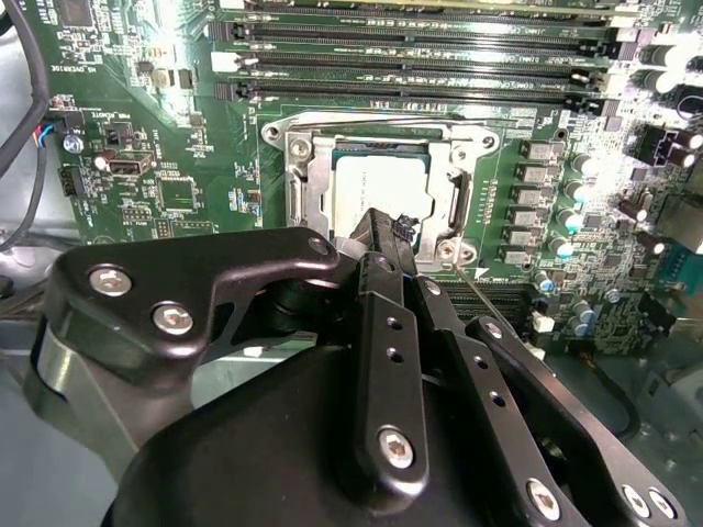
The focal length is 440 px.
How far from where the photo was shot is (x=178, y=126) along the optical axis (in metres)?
0.186

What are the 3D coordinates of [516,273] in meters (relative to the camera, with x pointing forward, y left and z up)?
(0.222, -0.085, -0.007)

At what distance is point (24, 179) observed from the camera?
21.1 centimetres

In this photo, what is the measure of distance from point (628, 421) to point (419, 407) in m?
0.187

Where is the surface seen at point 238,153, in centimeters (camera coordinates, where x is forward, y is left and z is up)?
(19.2, 4.9, 4.8)

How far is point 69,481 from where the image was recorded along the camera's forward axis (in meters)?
0.169

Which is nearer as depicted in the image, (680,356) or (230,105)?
(230,105)

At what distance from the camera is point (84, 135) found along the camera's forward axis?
0.615 feet

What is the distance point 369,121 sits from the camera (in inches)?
7.19

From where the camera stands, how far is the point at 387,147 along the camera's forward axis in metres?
0.187

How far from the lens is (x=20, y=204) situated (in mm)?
217

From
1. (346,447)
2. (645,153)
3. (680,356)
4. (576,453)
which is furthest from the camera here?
(680,356)

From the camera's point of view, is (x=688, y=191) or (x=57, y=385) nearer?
(x=57, y=385)

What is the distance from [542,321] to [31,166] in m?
0.260

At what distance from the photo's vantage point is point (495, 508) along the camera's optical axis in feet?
0.213

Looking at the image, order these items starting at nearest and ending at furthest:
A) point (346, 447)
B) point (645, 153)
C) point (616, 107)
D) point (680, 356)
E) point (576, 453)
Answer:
point (346, 447)
point (576, 453)
point (616, 107)
point (645, 153)
point (680, 356)

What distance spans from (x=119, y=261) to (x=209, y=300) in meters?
0.017

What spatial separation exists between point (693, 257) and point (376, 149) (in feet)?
0.537

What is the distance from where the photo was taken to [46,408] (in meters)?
0.075

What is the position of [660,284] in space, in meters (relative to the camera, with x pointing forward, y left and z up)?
(0.225, -0.162, -0.012)

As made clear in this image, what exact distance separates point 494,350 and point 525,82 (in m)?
0.124

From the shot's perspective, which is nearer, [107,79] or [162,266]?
[162,266]

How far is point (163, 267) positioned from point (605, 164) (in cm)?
19.5
